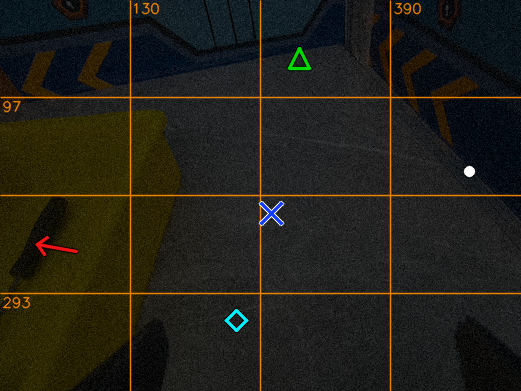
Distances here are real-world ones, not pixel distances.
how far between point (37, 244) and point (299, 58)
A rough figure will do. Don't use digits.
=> four hundred fifteen millimetres
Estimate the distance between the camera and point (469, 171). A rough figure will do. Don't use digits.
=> three hundred twenty-five millimetres
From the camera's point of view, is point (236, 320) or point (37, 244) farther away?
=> point (37, 244)
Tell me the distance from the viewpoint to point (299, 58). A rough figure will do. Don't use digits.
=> four hundred ninety-one millimetres
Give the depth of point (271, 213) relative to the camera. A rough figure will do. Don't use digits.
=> two hundred eighty-four millimetres
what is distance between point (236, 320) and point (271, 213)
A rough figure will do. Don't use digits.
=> ninety-three millimetres
